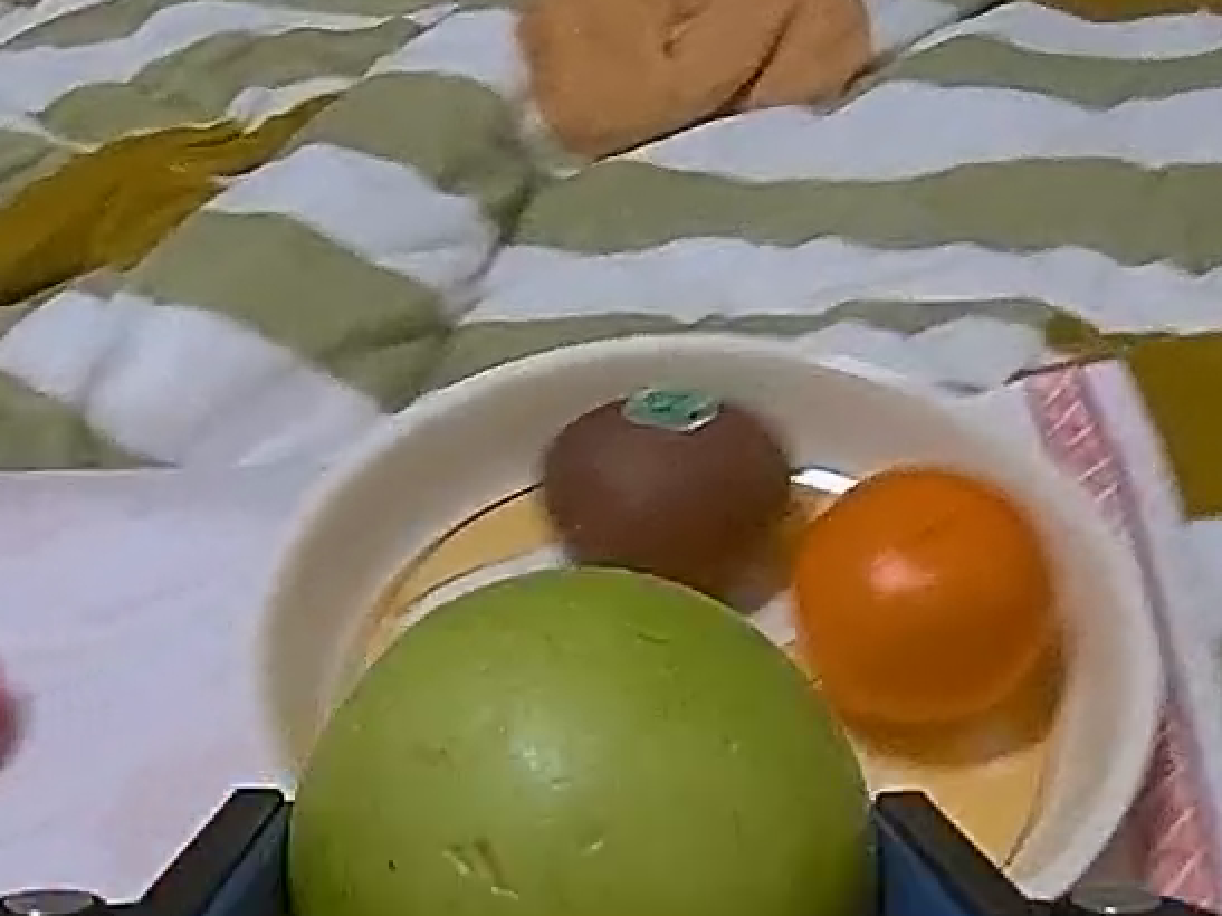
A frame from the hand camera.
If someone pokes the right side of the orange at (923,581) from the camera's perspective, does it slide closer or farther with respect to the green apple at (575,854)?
Closer
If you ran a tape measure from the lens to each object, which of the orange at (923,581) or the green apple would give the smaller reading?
The green apple
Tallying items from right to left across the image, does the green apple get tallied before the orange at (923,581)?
No
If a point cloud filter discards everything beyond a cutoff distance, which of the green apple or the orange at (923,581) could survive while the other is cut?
The green apple
